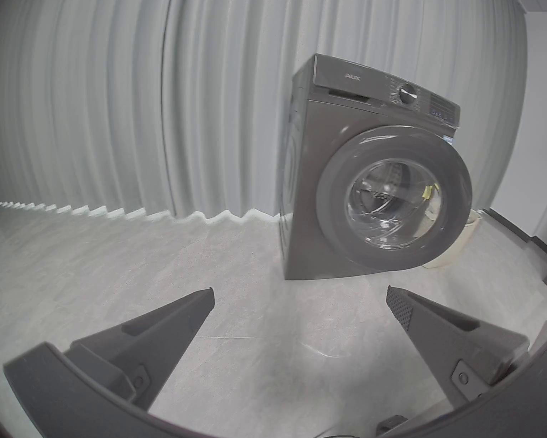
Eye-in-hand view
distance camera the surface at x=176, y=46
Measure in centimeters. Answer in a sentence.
The distance between the lens and the surface at x=176, y=46 is 62.1 cm.

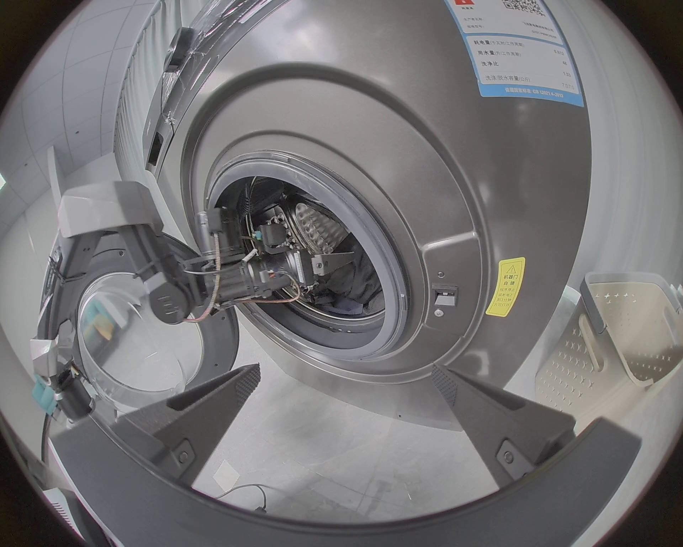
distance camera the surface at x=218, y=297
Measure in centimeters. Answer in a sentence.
The distance between the lens and the surface at x=218, y=297 is 20.1 cm.

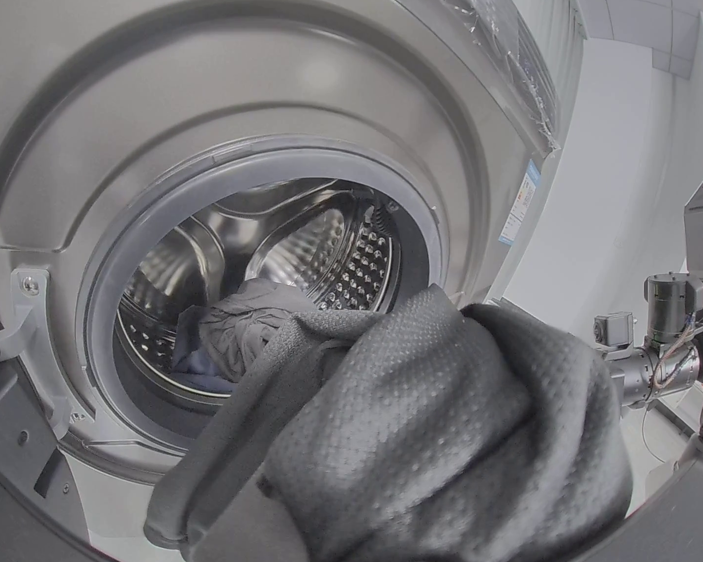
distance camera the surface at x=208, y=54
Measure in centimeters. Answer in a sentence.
The distance between the lens and the surface at x=208, y=54 is 7.6 cm.

